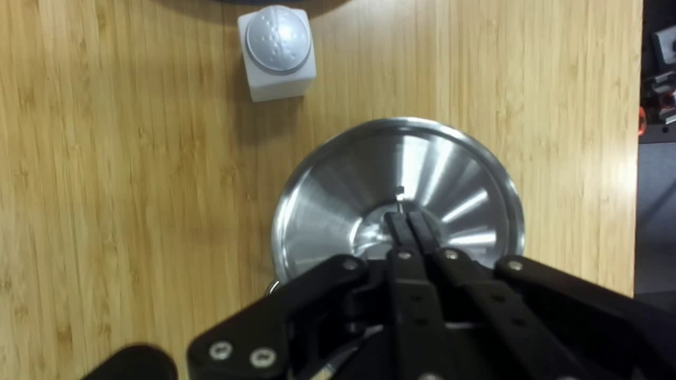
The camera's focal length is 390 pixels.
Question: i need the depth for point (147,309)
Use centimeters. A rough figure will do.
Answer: Approximately 25 centimeters.

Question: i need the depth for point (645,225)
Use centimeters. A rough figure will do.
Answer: Approximately 40 centimeters.

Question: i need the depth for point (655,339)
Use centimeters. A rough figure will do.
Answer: Approximately 9 centimeters.

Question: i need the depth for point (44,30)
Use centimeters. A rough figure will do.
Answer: Approximately 23 centimeters.

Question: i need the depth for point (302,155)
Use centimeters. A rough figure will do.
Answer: Approximately 26 centimeters.

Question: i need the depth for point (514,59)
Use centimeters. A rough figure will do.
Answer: Approximately 27 centimeters.

